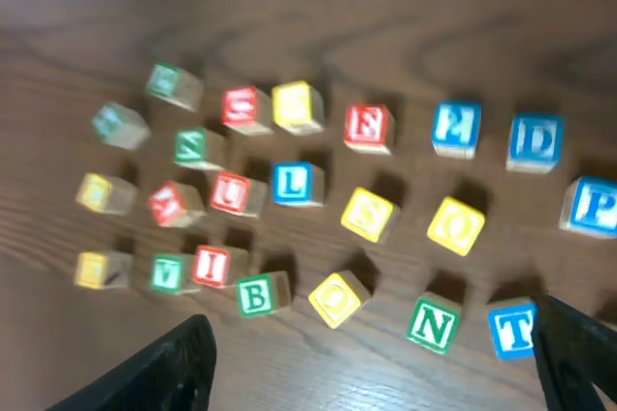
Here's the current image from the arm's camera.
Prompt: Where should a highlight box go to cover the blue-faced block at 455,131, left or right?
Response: right

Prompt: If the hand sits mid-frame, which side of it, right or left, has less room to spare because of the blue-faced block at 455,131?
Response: right

